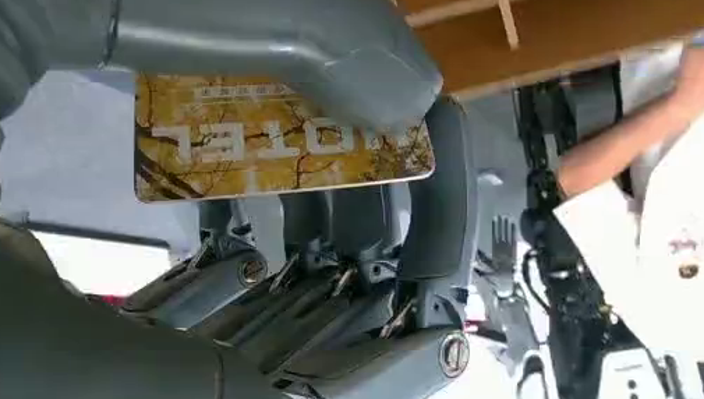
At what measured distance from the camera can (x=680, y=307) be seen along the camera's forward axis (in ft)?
2.926

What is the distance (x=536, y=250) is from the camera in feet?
6.595

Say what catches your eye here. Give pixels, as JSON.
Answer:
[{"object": "yellow-brown marbled card", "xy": [278, 136]}]

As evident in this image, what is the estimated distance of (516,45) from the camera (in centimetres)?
22.0

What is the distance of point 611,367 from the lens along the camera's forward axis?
1772 millimetres

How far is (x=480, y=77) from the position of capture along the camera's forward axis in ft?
0.739

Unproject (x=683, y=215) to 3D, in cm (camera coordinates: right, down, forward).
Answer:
(49.5, 2.3, 85.3)

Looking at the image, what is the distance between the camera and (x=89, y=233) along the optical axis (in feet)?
11.834

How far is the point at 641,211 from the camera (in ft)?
2.967

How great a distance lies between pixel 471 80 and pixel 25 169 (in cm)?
285.8

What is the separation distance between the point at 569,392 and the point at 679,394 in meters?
0.382

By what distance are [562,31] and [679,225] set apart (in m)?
0.771

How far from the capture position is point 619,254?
0.927 meters

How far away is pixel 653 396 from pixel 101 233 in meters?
3.098

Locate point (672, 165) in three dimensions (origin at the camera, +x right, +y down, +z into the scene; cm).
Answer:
(47.1, -5.1, 84.2)
